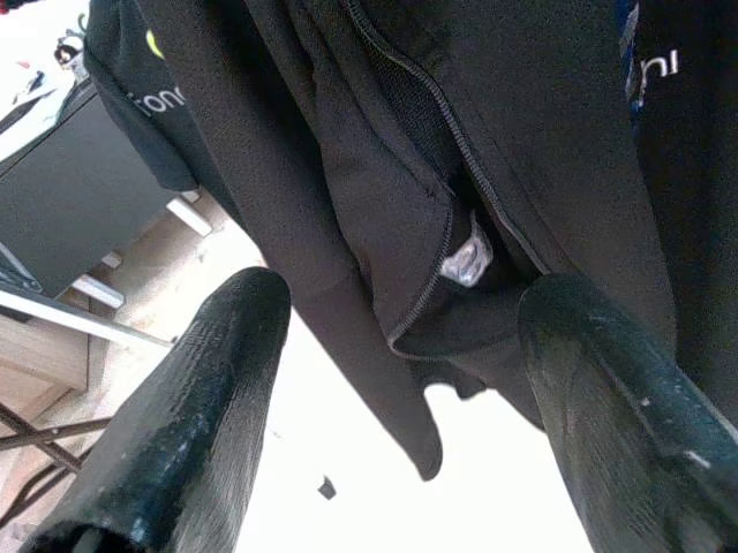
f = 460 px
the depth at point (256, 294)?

Approximately 86 millimeters.

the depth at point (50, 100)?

Approximately 944 millimeters.

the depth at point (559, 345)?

Approximately 80 millimeters.

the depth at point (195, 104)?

Approximately 154 millimeters.

